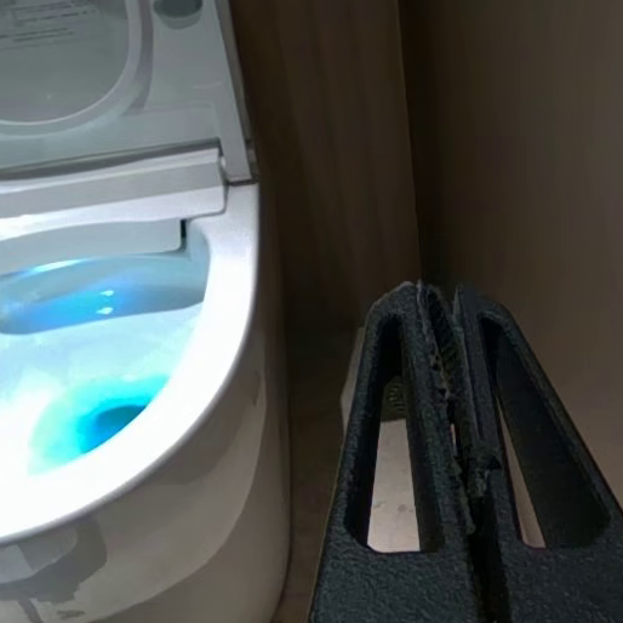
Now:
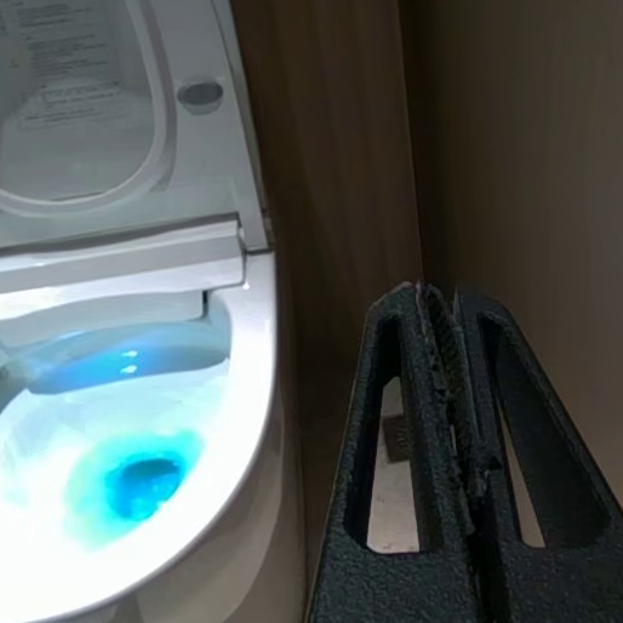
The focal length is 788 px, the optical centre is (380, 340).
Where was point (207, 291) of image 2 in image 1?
[186, 220]
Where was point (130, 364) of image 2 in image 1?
[106, 304]
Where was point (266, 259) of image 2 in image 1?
[248, 191]
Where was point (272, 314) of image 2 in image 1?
[253, 247]
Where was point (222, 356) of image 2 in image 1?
[200, 293]
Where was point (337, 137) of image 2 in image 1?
[328, 77]
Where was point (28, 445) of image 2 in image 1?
out of view
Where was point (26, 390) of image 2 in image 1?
out of view
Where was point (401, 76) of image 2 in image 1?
[396, 11]
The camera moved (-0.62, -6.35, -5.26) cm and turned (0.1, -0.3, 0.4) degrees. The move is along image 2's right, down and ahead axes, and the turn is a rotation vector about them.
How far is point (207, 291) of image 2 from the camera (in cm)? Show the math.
In image 1: (186, 220)
Lens distortion: small
With the camera's turn undone = (186, 220) rotated by (-0.1, 0.3, -0.4) degrees = (190, 223)
Shift in y = 223 - 291 = -68 px
Pixels from centre = 223 - 340 = -117 px
Depth = (focal length × move down - pixels from centre × move ahead) / shift = (788 × (-6.35) - (-117) × (-5.26)) / (-68) = (-5003.8 - 615.42) / (-68) = -5619.22 / (-68) = 82.6 cm
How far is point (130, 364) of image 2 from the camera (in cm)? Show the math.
In image 1: (106, 304)
Lens distortion: small
With the camera's turn undone = (106, 304) rotated by (-0.1, 0.3, -0.4) degrees = (110, 307)
Shift in y = 307 - 364 = -57 px
Pixels from centre = 307 - 340 = -33 px
Depth = (focal length × move down - pixels from centre × move ahead) / shift = (788 × (-6.35) - (-33) × (-5.26)) / (-57) = (-5003.8 - 173.58) / (-57) = -5177.38 / (-57) = 90.8 cm
